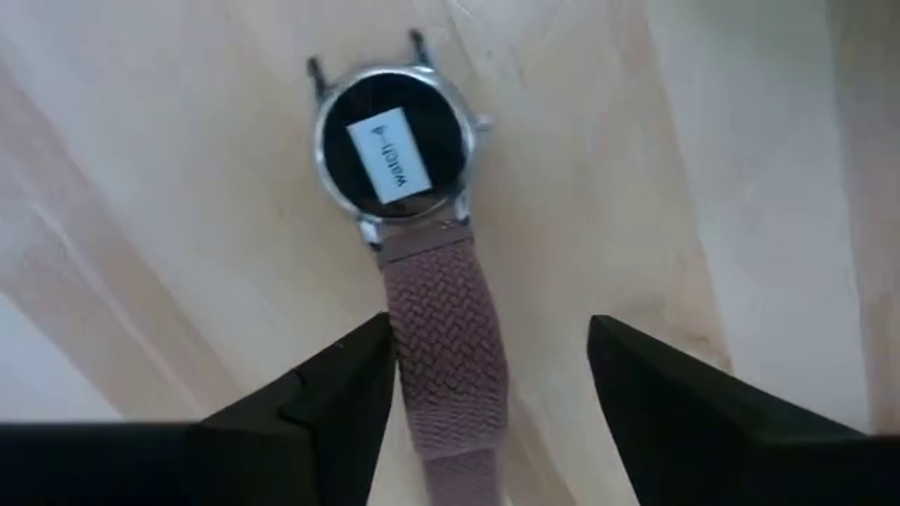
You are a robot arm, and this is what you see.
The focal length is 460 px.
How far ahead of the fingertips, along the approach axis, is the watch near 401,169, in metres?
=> That'd be 0.010 m.
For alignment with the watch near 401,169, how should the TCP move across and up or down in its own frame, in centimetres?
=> Shift 2.2 cm left and 3.8 cm up.
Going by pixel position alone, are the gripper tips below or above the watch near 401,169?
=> The gripper tips appear below the watch near 401,169 in the camera image.
